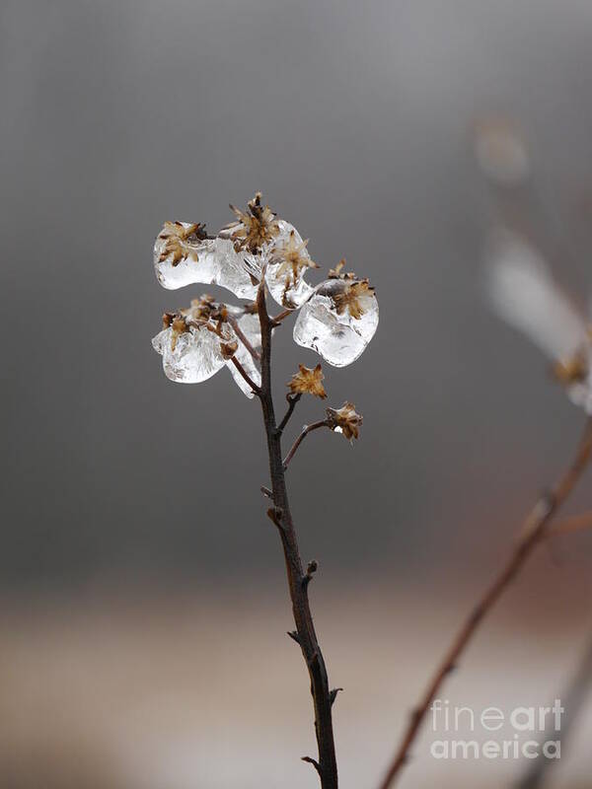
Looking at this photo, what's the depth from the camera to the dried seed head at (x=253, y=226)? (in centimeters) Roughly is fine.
It's 21 cm away.
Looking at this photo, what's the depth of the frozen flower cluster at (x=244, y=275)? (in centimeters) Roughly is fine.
It's 22 cm away.
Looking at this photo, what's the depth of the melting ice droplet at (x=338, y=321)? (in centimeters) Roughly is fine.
It's 22 cm away.
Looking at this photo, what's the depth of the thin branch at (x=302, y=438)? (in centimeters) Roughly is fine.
It's 22 cm away.
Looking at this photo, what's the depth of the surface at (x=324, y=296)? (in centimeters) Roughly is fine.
It's 21 cm away.
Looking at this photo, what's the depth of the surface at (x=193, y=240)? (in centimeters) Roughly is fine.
It's 21 cm away.
